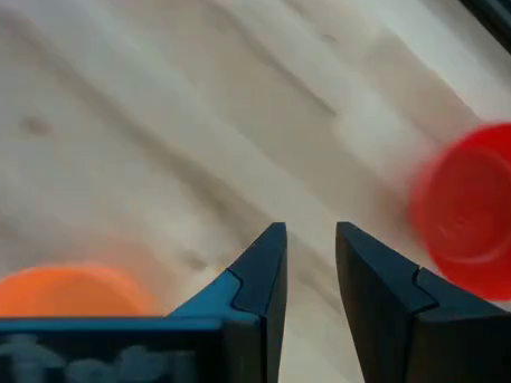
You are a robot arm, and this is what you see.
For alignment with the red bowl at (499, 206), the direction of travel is right.
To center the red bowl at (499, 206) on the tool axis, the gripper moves 15.6 centimetres to the right and 6.2 centimetres down.
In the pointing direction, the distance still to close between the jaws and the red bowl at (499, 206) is 16.2 centimetres.
